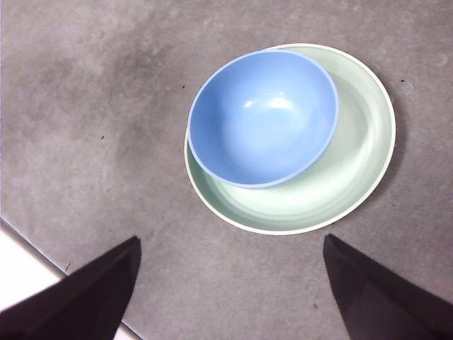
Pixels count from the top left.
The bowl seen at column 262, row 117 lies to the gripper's right.
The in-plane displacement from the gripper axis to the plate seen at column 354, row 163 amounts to 0.112 m to the right and 0.029 m down.
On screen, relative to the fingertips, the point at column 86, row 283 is lower.
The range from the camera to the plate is 0.294 m.
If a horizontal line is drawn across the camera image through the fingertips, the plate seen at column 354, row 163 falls above it.
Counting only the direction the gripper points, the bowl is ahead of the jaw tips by 0.237 m.
